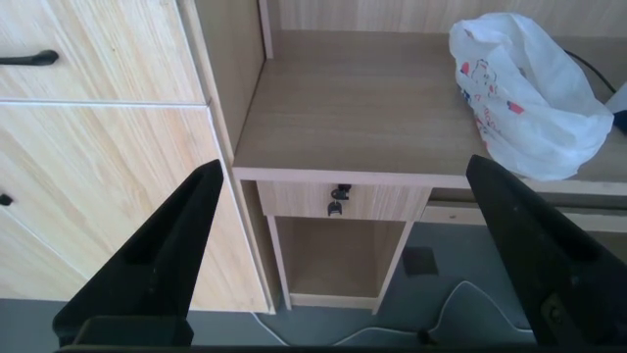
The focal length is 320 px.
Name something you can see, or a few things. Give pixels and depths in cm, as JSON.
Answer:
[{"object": "shallow drawer", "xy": [293, 200], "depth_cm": 55.1}, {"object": "small dark lock", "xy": [337, 199], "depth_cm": 53.3}]

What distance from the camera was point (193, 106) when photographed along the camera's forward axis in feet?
1.30

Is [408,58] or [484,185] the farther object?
[408,58]

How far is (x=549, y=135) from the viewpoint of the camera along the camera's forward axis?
422 mm

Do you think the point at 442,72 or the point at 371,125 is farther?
the point at 442,72

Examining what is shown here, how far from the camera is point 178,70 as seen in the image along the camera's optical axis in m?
0.36

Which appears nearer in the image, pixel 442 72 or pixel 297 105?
pixel 297 105

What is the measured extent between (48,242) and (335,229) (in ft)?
2.45

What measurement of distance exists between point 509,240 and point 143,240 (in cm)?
11.1

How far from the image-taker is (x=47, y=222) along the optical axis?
0.60m

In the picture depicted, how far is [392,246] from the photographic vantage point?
74.0cm

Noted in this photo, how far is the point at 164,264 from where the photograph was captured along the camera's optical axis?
0.277 ft

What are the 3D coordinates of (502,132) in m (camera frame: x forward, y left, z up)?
(0.474, -0.280, 0.076)

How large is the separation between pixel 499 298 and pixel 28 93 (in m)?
1.27

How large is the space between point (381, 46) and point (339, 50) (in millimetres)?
96

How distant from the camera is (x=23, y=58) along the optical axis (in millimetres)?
341

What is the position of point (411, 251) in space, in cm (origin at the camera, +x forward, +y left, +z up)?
(114.2, -35.0, -24.2)

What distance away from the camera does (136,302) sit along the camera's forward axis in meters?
0.07
